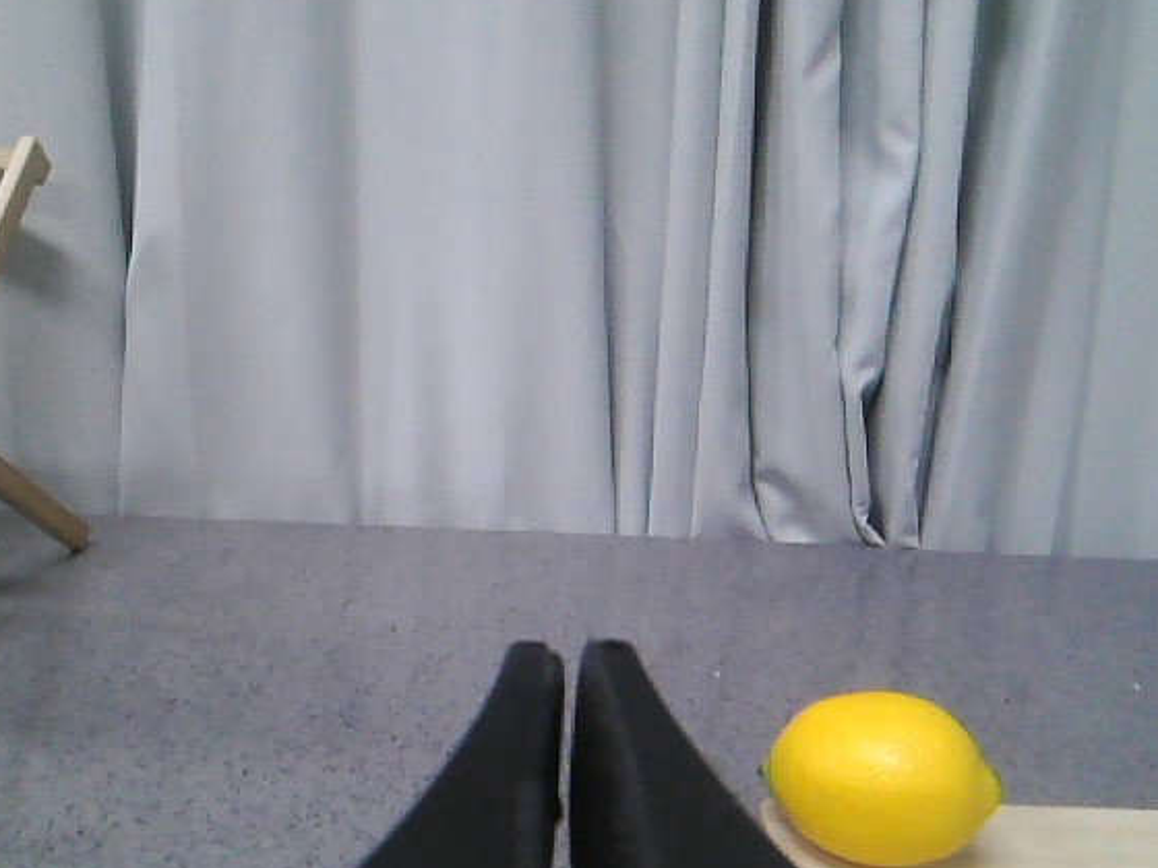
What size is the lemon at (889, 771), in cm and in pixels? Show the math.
True span: about 7.4 cm
Opposite edges: (817, 844), (947, 714)
Span in the image = sqrt((947 - 817)^2 + (844 - 714)^2) = 184 px
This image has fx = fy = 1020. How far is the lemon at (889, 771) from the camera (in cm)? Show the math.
Depth = focal length * true span / span in the image = 1020 * 7.4 / 184 = 41.0 cm
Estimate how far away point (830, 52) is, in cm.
66.0
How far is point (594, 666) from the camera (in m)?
0.106
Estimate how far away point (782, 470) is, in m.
0.765
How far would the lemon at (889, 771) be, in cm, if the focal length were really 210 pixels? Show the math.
Depth = focal length * true span / span in the image = 210 * 7.4 / 184 = 8.4 cm
